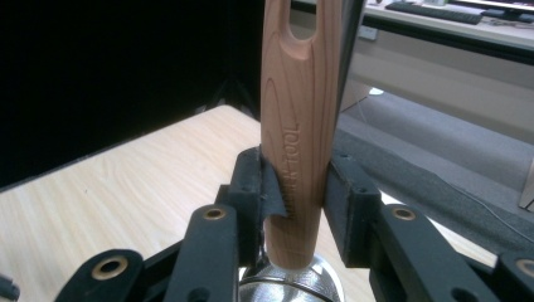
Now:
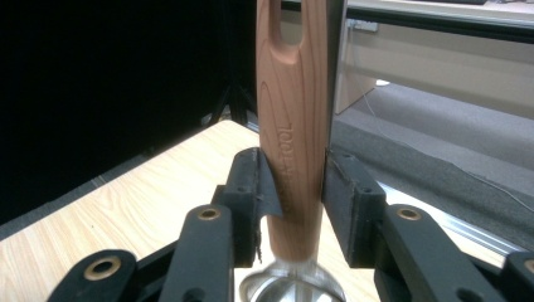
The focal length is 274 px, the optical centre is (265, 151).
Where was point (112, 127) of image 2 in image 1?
[107, 105]
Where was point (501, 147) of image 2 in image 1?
[482, 163]
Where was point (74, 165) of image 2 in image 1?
[64, 139]
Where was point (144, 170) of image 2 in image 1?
[141, 144]
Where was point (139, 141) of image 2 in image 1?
[132, 122]
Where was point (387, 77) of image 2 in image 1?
[382, 86]
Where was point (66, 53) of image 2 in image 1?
[67, 23]
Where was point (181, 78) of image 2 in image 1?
[181, 64]
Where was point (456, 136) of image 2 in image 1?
[441, 149]
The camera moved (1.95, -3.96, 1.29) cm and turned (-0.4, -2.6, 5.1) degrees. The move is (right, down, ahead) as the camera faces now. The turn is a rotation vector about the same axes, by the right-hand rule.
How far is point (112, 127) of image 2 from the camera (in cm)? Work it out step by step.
Same point in image 1: (107, 105)
Lens distortion: small
Corrected for the turn = (107, 105) rotated by (0.4, 2.6, -5.1) degrees = (120, 118)
Parallax in y = 118 - 127 = -9 px, too small to triangulate
Depth ≈ 109.2 cm
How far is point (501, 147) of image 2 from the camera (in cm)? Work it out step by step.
Same point in image 1: (482, 163)
Lens distortion: small
Corrected for the turn = (482, 163) rotated by (0.4, 2.6, -5.1) degrees = (503, 141)
Parallax in y = 141 - 147 = -6 px, too small to triangulate
Depth ≈ 173.5 cm
